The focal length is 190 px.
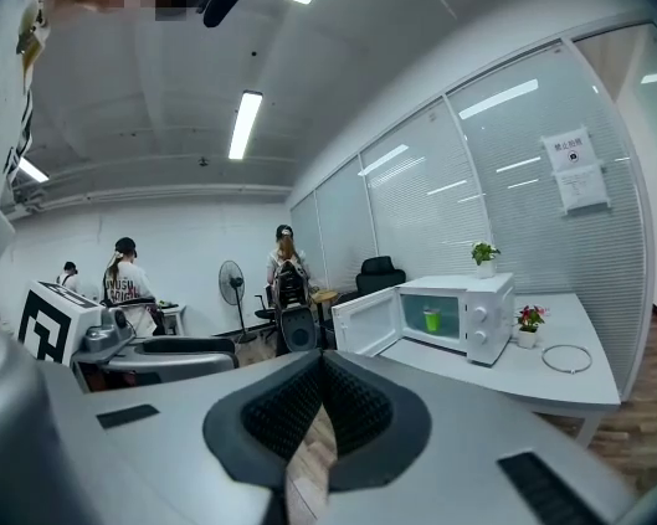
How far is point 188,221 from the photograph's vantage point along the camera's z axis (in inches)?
133.70

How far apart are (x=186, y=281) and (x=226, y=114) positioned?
3.358 m

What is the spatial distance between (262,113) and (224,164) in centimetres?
157.9

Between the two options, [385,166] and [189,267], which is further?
[189,267]

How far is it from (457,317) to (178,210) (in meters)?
4.797

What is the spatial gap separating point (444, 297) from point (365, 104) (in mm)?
2615

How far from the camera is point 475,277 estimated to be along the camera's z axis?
31.59 inches

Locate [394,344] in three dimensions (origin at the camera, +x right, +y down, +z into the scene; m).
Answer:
(0.347, 0.435, 0.933)

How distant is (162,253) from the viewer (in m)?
3.128

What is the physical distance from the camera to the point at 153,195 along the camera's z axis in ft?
9.501

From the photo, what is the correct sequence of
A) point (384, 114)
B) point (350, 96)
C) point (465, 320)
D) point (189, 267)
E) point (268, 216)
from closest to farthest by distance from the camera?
point (465, 320) → point (384, 114) → point (350, 96) → point (189, 267) → point (268, 216)

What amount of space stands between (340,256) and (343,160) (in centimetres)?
148.0

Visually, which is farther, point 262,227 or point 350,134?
point 262,227

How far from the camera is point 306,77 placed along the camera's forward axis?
209.7cm

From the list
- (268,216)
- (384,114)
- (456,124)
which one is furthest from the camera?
(268,216)

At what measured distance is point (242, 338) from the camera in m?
3.534

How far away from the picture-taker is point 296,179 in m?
3.820

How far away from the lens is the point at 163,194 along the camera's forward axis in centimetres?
293.4

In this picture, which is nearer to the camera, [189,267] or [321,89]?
[321,89]

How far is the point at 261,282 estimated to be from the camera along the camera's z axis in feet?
13.354

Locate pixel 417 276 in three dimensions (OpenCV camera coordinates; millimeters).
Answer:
(963, 154, 1929)

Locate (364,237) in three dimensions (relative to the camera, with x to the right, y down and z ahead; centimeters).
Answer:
(49.1, -33.5, 251.1)

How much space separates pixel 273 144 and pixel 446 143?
347.7cm
